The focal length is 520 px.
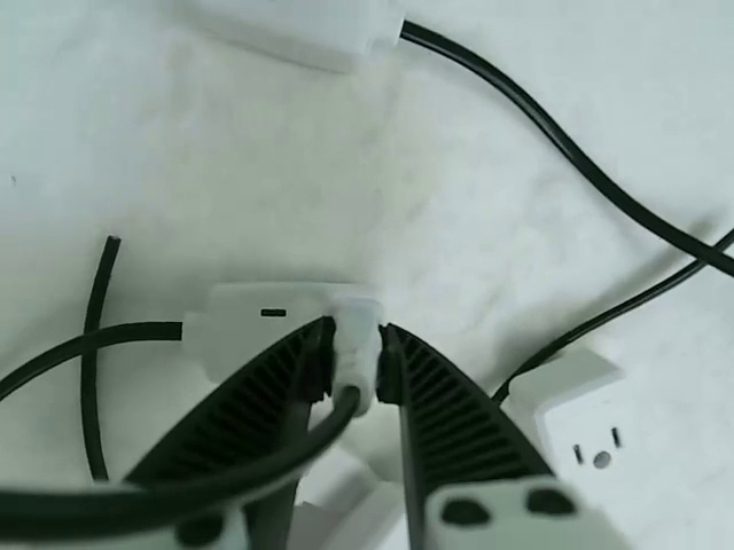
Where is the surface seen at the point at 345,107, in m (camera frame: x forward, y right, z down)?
(0.151, -0.010, -0.049)

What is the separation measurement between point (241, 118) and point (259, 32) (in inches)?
0.96

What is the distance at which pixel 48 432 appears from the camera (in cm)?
14.8

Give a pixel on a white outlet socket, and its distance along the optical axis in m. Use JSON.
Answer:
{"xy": [256, 322], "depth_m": 0.149}

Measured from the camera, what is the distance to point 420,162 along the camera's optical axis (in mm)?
154

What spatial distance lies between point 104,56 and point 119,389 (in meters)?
0.093

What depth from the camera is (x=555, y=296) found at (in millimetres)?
161

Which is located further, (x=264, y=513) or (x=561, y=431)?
(x=561, y=431)

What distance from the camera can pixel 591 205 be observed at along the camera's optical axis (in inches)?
6.33

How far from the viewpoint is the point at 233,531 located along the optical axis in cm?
7.1

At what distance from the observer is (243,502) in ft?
0.255

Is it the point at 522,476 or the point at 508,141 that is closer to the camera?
the point at 522,476

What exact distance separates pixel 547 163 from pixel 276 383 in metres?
0.105

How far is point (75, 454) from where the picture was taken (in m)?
0.150

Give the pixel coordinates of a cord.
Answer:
(494,78)

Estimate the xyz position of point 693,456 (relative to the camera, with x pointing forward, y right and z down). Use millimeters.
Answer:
(170, 103, 60)

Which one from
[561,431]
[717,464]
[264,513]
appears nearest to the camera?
[264,513]

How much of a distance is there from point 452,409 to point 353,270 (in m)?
0.063

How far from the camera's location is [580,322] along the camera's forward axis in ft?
0.535

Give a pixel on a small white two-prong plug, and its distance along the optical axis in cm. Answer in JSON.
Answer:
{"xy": [353, 358], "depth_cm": 12.3}
